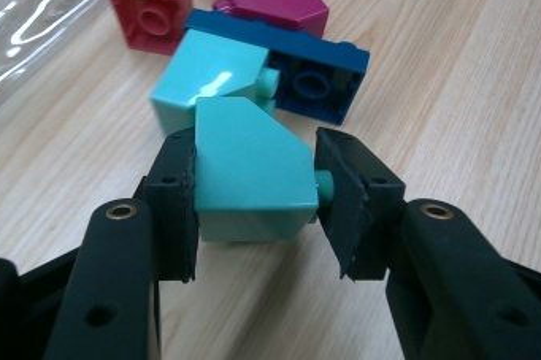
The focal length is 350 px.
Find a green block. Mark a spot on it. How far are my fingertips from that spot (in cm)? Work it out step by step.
Where the fingertips would meet: at (253, 154), depth ≈ 10.8 cm
Green block: at (256, 195), depth ≈ 8.3 cm
Forward = object depth - fingertip depth = 8.3 - 10.8 = -2.5 cm
Right of the fingertips ≈ 0.0 cm
Down from the fingertips ≈ 1.1 cm
Distance = √(forward² + right² + down²) = √((-2.5)² + 0.0² + 1.1²) = 2.7 cm
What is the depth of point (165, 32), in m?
0.141
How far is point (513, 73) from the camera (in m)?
0.148
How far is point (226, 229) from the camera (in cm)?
9.1
